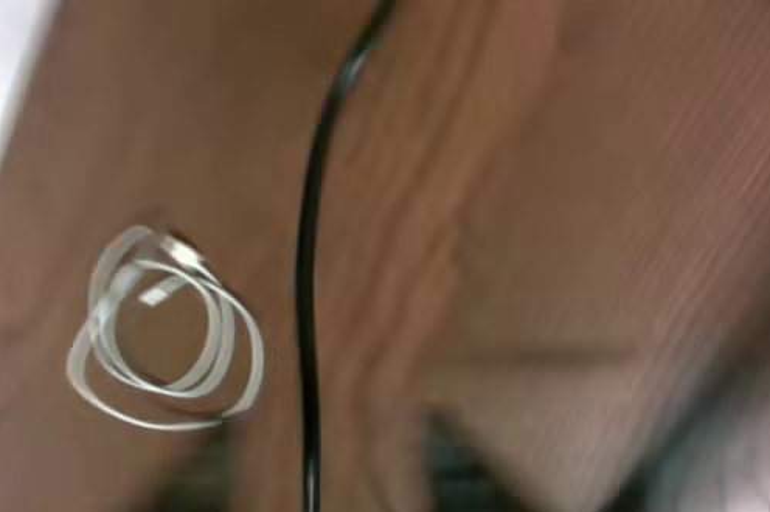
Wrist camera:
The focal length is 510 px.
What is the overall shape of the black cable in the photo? Long, thin and gently curved
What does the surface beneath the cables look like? Brown with a wood grain
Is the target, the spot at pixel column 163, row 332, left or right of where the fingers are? left
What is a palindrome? A palindrome is a word or phrase that reads the same forwards and backwards.
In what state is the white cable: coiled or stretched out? Loosely coiled
